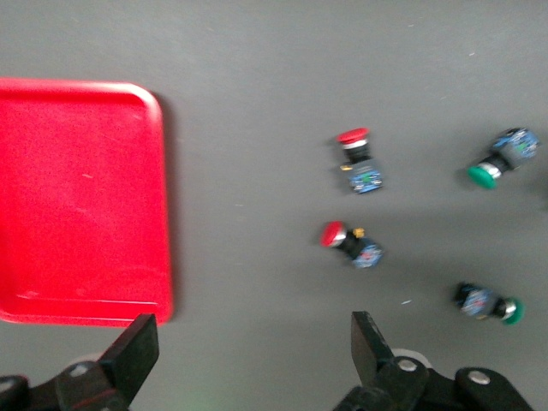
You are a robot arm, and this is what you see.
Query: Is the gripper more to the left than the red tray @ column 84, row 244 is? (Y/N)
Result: N
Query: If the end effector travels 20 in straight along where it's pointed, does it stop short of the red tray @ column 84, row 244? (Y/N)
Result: N
